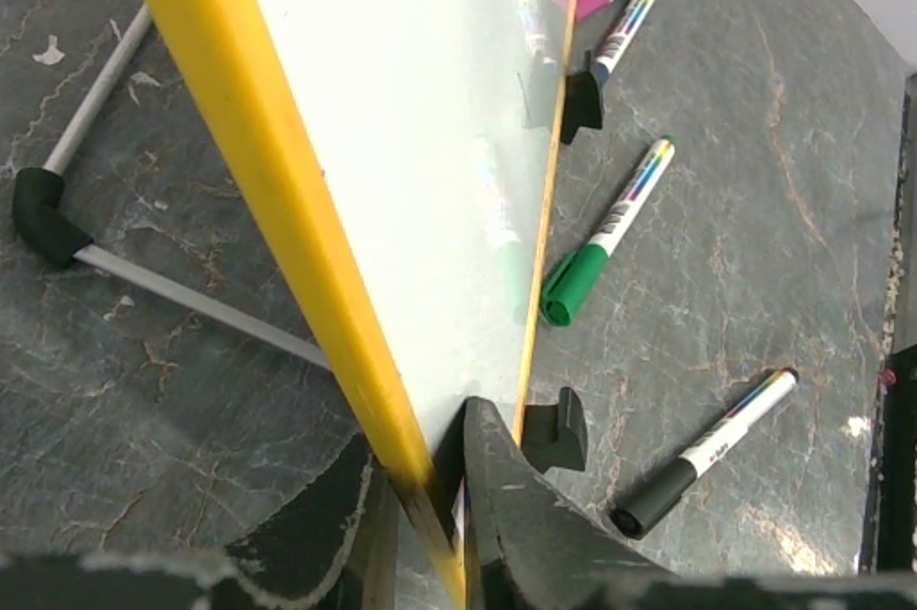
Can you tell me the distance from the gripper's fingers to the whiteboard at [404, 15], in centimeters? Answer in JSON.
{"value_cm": 8.1}
